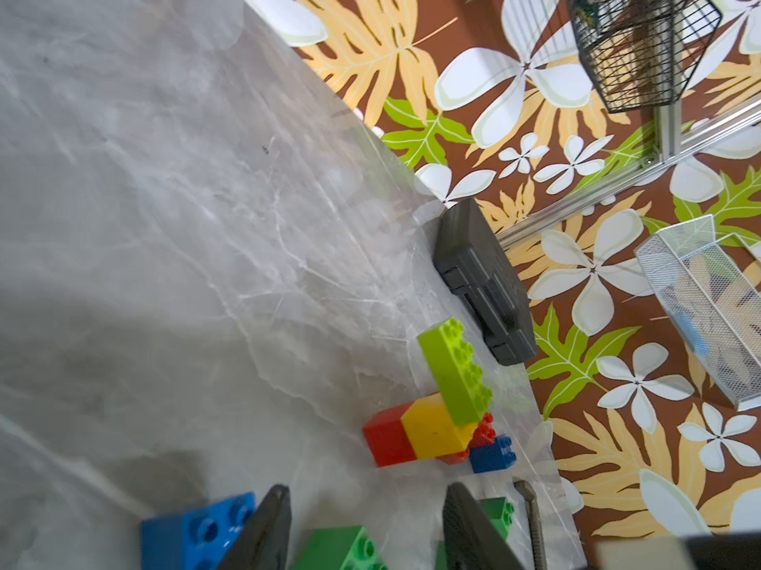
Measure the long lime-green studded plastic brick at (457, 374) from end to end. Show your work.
Real span ≈ 6.4 cm
Edge pixels: (437, 326), (477, 421)
Apparent span = √((477 − 437)² + (421 − 326)²) = 103 px
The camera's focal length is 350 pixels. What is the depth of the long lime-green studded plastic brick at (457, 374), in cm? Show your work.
Depth = focal length × real span ÷ apparent span = 350 × 6.4 ÷ 103 = 21.7 cm
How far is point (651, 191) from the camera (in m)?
0.725
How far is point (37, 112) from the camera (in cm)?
17.7
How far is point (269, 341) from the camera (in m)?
0.238
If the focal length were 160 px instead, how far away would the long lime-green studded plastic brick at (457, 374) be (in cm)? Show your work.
Depth = focal length × real span ÷ apparent span = 160 × 6.4 ÷ 103 = 9.9 cm
